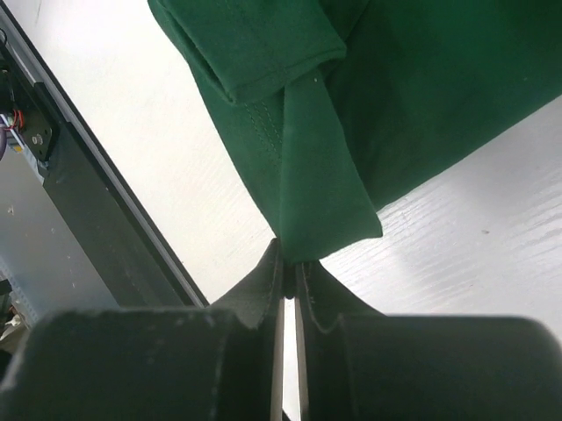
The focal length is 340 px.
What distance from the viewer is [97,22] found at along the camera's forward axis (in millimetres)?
306

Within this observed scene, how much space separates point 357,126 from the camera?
0.205m

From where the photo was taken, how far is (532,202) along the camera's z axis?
0.176m

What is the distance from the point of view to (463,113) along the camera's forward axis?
0.174 metres

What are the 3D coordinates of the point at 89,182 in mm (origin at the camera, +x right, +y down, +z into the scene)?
(-221, -37, 389)

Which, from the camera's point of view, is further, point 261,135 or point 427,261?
point 427,261

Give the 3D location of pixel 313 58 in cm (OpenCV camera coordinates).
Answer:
(1.1, -5.6, 12.3)

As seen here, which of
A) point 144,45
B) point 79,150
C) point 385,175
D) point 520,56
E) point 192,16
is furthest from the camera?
point 79,150

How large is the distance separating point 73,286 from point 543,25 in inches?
22.10

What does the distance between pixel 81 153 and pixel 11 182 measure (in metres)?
0.203

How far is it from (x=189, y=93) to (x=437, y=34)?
7.26 inches

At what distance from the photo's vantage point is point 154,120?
0.994ft

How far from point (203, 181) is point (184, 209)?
0.130 ft

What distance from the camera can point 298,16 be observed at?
0.120m

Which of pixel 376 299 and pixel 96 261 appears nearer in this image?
pixel 376 299

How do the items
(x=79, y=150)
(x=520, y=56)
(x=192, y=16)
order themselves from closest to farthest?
(x=192, y=16)
(x=520, y=56)
(x=79, y=150)

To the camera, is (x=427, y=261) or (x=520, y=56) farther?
(x=427, y=261)

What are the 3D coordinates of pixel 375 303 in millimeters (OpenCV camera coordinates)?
(66, 62, 241)

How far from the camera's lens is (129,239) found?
1.248 feet

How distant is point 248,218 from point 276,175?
0.147 meters

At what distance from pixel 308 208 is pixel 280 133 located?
32 mm

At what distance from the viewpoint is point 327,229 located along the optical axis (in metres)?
0.121

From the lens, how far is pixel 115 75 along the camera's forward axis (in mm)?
315
